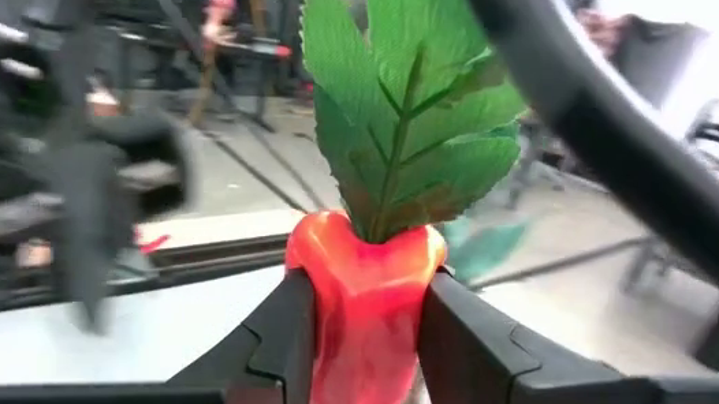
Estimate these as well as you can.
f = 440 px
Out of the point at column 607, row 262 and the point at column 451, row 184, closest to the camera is the point at column 451, row 184.
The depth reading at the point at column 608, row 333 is 225.0cm.
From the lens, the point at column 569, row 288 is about 261.1cm away.
